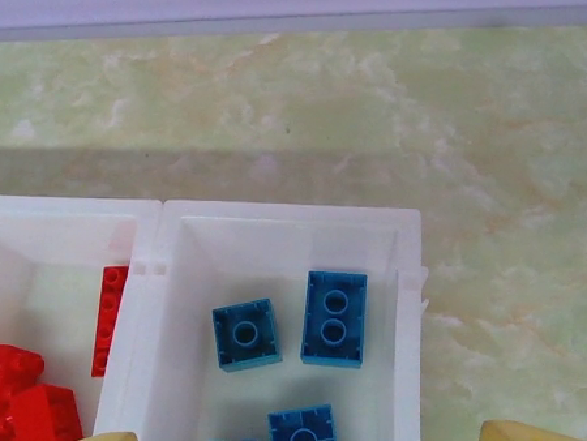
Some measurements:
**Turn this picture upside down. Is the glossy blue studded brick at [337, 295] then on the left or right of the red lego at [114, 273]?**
left

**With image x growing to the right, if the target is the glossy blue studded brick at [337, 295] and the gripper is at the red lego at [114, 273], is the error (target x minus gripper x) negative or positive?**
positive

